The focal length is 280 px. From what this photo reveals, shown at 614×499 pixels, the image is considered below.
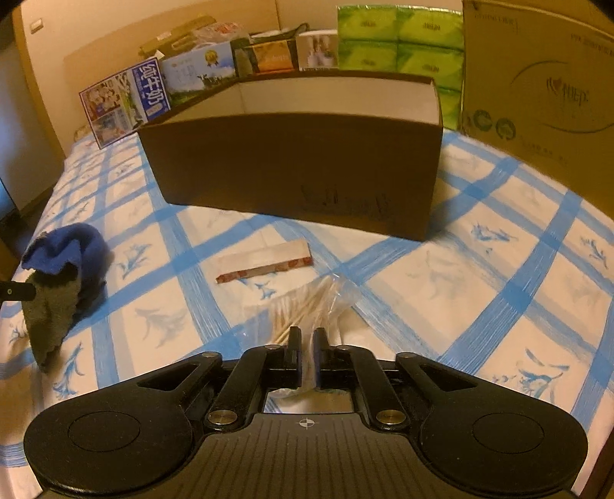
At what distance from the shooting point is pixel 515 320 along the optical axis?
18.6 cm

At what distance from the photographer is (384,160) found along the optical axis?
216mm

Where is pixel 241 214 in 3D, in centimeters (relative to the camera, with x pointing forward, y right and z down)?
(32.1, -7.5, -5.7)

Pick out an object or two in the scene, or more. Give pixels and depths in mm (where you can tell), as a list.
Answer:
- small flat packet [265, 261]: 254 mm
- large cardboard carton [537, 77]
- brown open box [291, 161]: 249 mm

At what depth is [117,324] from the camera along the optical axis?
23.0 centimetres

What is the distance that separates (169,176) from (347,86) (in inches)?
11.67

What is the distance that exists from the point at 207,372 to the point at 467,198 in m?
0.334

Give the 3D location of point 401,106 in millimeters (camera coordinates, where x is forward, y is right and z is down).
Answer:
(374, 146, -242)

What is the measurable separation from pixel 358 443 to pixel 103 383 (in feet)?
0.793

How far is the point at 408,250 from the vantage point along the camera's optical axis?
10.02 inches

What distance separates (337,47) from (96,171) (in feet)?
2.126

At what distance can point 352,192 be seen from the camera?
252mm

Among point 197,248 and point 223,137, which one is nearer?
point 223,137

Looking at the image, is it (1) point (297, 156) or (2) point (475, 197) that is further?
(2) point (475, 197)

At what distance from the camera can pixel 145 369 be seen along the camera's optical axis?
0.645 ft

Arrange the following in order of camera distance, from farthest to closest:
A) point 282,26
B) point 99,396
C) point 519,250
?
1. point 282,26
2. point 519,250
3. point 99,396

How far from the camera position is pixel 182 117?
346 millimetres

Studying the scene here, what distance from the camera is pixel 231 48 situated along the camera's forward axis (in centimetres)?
63.8
